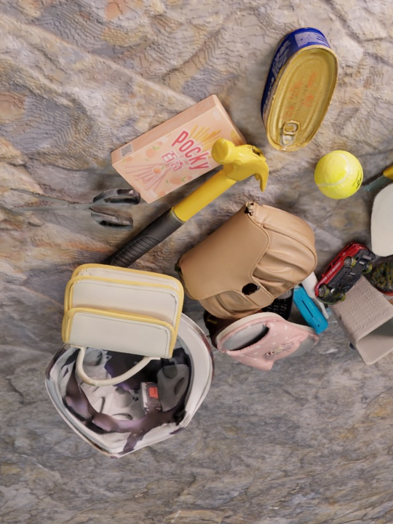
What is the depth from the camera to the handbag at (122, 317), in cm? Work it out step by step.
Edges: (61, 325), (179, 325)
Actual size parallel to the image plane ≈ 16.8 cm
Apparent size = 179 - 61 = 118 px
Focal length ≈ 670 px
Depth = focal length * actual size / apparent size = 670 * 16.8 / 118 = 95.4 cm
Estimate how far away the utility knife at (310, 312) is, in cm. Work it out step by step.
Edges: (294, 288), (323, 331)
Actual size parallel to the image plane ≈ 9.1 cm
Apparent size = sqrt((323 - 294)^2 + (331 - 288)^2) = 52 px
Depth = focal length * actual size / apparent size = 670 * 9.1 / 52 = 117.2 cm
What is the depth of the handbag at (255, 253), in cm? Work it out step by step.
Edges: (199, 302), (302, 219)
Actual size parallel to the image plane ≈ 19.5 cm
Apparent size = sqrt((302 - 199)^2 + (302 - 219)^2) = 132 px
Depth = focal length * actual size / apparent size = 670 * 19.5 / 132 = 99.0 cm
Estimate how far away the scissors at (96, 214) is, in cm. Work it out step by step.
Edges: (12, 190), (136, 191)
Actual size parallel to the image plane ≈ 16.4 cm
Apparent size = sqrt((136 - 12)^2 + (191 - 190)^2) = 124 px
Depth = focal length * actual size / apparent size = 670 * 16.4 / 124 = 88.6 cm
